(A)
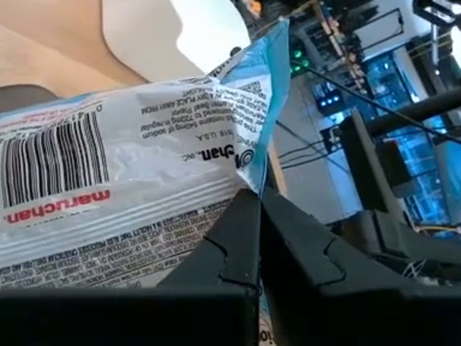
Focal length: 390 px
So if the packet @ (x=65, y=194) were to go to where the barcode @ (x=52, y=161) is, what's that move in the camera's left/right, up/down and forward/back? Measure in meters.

left 0.005, up 0.009, forward 0.003

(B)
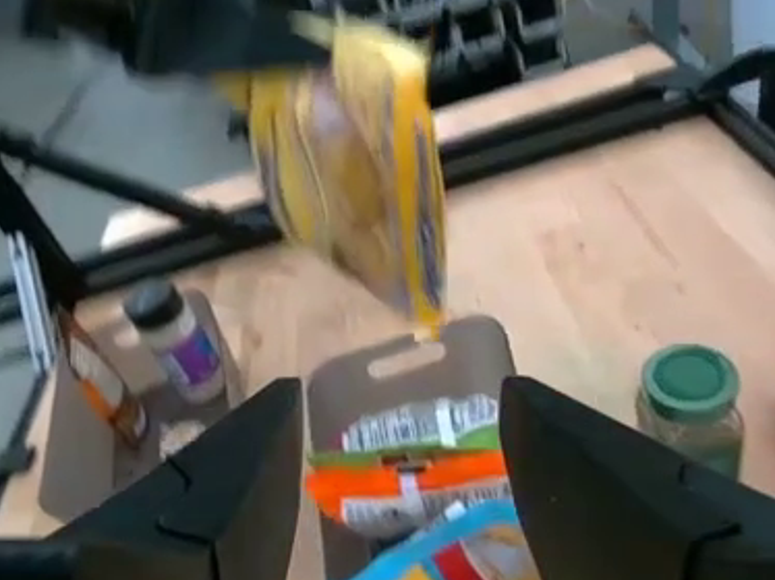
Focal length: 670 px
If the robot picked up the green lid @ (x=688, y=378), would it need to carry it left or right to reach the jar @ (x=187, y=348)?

left

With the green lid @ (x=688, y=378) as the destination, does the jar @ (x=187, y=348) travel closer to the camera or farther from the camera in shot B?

closer

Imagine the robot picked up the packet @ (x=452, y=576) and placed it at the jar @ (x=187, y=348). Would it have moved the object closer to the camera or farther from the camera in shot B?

farther

